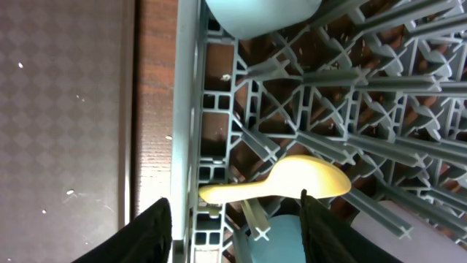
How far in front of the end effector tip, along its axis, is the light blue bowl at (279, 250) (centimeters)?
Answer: 6.6
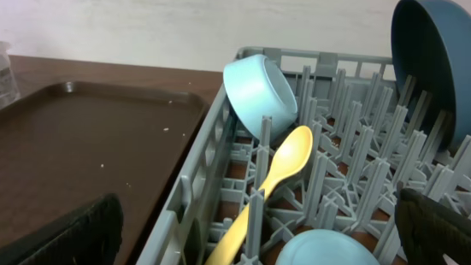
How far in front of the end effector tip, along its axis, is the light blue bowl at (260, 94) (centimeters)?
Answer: 22.6
